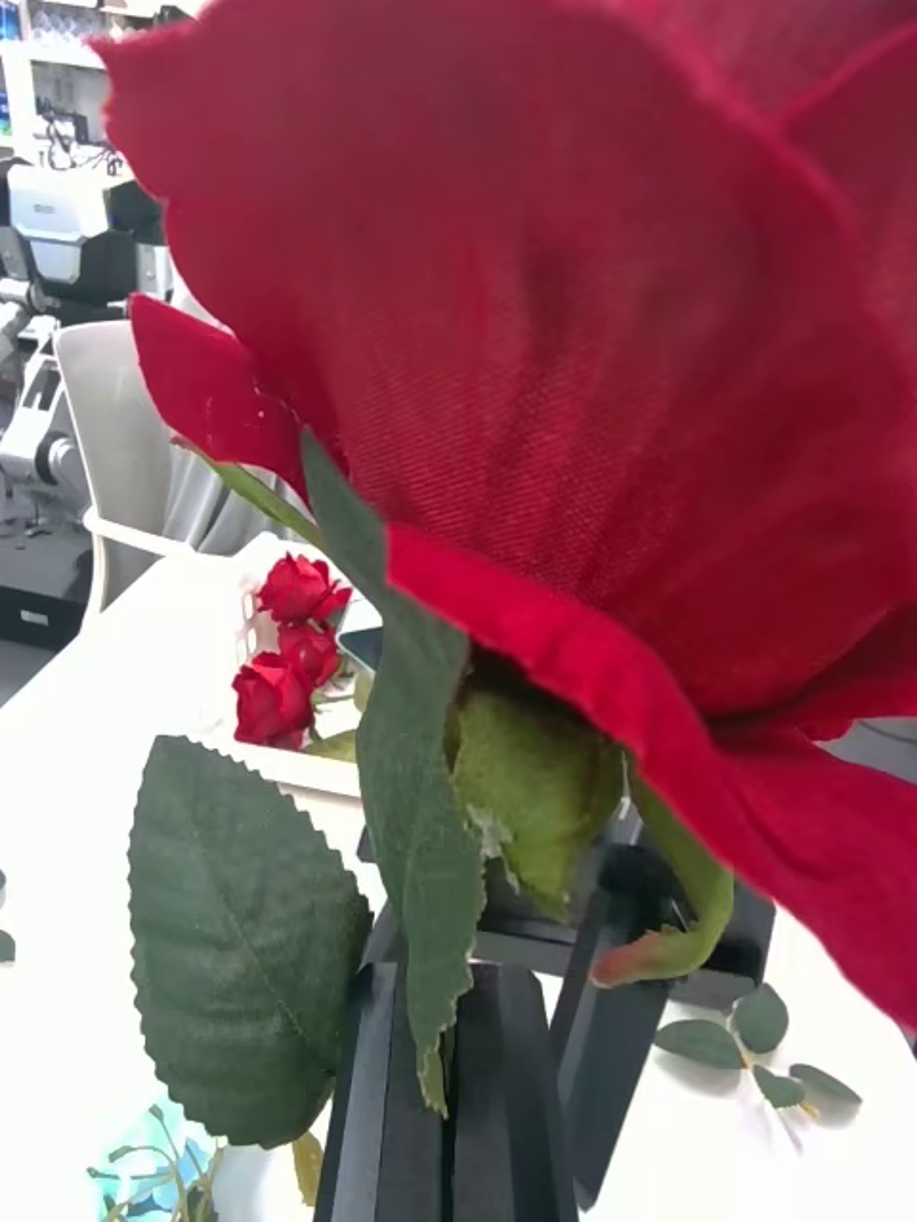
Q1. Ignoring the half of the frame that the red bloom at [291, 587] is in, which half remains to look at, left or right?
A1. right

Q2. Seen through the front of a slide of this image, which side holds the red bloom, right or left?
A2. left

